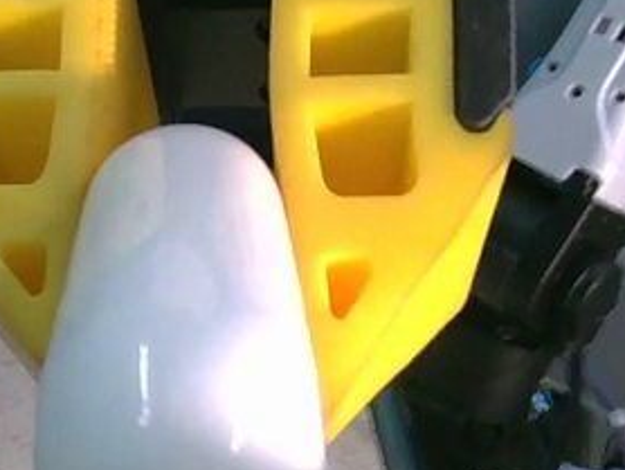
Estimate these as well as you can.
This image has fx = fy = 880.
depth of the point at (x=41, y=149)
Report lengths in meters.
0.099 meters
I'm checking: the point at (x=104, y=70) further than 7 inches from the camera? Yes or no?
No
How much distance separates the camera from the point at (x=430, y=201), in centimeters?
9.1 centimeters
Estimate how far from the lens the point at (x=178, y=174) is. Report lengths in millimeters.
76 millimeters
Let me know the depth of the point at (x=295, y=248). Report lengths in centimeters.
8.9 centimeters
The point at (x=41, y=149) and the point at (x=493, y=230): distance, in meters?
0.333 meters
